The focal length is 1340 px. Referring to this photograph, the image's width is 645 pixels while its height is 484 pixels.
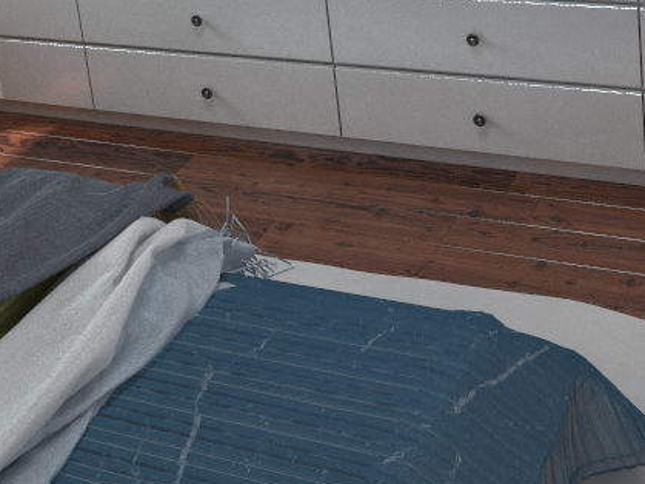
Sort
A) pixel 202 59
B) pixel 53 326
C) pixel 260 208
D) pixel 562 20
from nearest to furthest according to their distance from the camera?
pixel 53 326 < pixel 562 20 < pixel 260 208 < pixel 202 59

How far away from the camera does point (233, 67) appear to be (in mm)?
3603

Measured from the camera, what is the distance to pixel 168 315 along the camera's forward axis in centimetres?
239

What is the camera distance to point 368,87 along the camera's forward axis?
3.46 m

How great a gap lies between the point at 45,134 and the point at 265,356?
1.78 m

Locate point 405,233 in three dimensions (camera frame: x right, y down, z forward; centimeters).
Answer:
(19, -2, 324)

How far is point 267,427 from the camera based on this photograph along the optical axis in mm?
2184

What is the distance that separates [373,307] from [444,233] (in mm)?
813

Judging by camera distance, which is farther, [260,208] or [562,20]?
[260,208]

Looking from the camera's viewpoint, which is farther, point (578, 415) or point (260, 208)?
point (260, 208)

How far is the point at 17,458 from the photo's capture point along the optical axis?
2.15 m

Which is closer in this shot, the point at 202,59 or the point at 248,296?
the point at 248,296

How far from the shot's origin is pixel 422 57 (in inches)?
132

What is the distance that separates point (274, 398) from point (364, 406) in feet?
0.47

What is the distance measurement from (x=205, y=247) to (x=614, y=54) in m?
1.14

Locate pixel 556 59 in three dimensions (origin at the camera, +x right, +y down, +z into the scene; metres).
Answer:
(0.55, -0.42, 3.20)

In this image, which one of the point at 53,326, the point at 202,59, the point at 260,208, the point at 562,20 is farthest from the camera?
the point at 202,59

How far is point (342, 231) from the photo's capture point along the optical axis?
3271 millimetres

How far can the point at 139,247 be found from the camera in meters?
2.52

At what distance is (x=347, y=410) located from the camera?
2201 mm

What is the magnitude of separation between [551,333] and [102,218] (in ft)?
3.01

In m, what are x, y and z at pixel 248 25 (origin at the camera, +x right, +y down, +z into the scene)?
(-0.19, -0.55, 3.51)

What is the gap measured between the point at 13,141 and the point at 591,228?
1.68 meters
